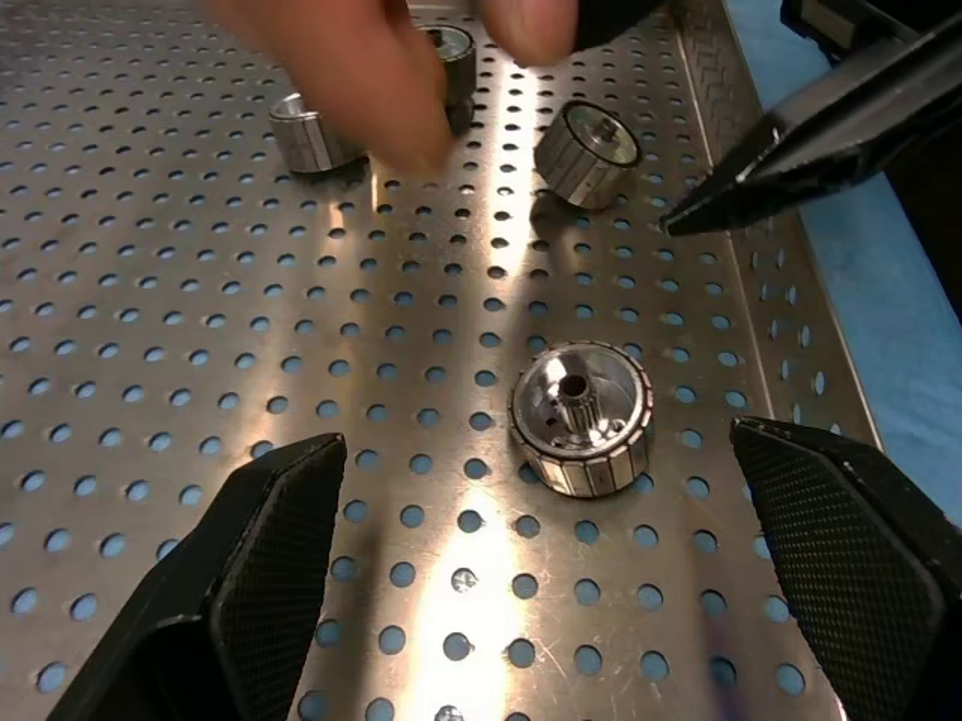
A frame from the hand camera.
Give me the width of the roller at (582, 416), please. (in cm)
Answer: 3.5 cm
